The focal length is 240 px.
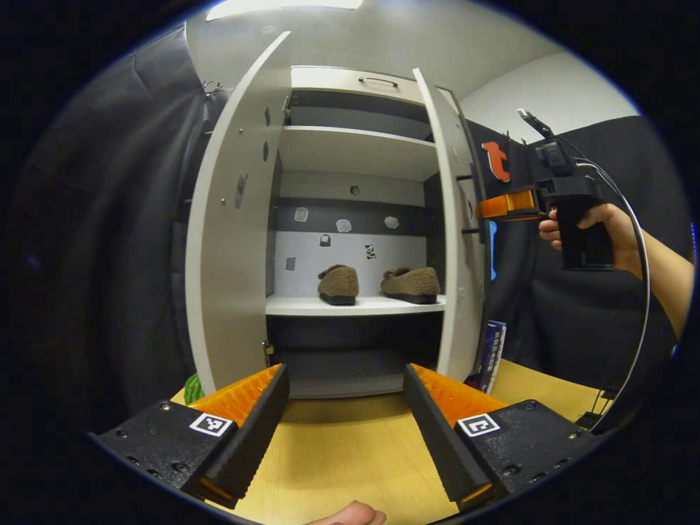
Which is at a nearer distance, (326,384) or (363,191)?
(326,384)

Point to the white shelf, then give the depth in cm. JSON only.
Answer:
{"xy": [360, 308], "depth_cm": 42.6}

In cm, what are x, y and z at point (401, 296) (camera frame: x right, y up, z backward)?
(11.8, -8.8, -51.8)

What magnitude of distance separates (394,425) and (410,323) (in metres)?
0.367

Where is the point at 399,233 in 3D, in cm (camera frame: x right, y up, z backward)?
(15.6, 10.2, -71.1)

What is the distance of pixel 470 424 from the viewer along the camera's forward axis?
60 millimetres

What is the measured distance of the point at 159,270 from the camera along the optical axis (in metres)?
0.523

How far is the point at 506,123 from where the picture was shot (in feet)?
3.068

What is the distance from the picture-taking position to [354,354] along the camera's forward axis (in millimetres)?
591

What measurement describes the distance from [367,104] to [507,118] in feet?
3.853

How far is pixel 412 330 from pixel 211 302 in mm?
644

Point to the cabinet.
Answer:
(355,80)

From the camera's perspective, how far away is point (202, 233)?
152 mm

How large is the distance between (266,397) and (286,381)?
1.68 inches

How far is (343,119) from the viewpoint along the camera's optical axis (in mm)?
572

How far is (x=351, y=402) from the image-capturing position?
0.495 m

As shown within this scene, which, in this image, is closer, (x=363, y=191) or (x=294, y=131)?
(x=294, y=131)

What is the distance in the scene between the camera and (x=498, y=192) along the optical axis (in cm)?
86.5

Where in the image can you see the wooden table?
(348, 452)

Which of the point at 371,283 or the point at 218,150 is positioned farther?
the point at 371,283
